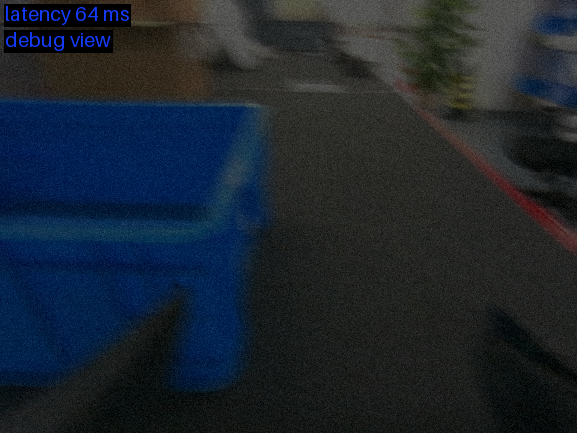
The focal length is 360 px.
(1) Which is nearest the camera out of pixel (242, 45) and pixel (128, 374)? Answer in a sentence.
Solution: The nearer one is pixel (128, 374).
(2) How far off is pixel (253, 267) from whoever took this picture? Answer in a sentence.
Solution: It's about 481 millimetres away.
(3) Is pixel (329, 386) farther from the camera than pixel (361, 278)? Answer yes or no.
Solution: no
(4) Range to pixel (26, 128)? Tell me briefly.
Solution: 517 millimetres.
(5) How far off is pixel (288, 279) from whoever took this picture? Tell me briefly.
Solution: 460 millimetres or so.
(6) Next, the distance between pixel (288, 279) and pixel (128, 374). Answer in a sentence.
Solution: That's roughly 392 millimetres.
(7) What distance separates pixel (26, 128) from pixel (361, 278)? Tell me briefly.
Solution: Around 517 millimetres, point to point.
